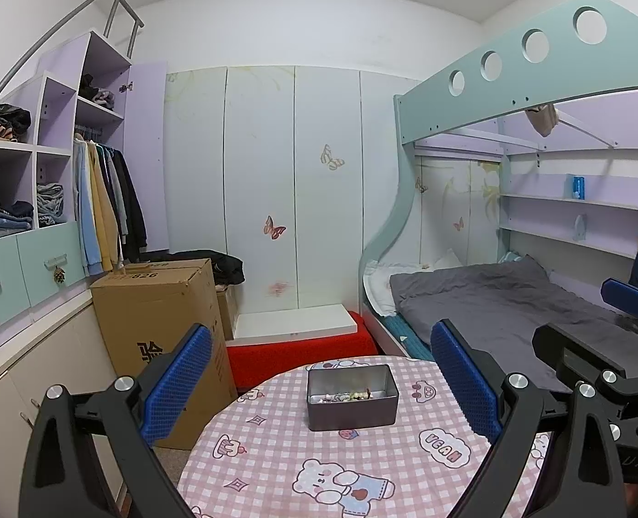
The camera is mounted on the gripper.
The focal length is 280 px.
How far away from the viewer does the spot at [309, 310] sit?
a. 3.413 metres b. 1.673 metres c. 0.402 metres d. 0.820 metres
b.

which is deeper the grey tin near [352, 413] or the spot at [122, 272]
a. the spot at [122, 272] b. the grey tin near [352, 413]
a.

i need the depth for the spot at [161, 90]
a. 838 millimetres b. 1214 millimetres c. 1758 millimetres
b.

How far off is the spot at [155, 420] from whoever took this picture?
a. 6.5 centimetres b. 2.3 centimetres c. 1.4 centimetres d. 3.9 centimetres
a.

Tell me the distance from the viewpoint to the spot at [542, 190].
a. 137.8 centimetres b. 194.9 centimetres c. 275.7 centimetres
a.

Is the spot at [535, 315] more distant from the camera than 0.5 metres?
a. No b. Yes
b.

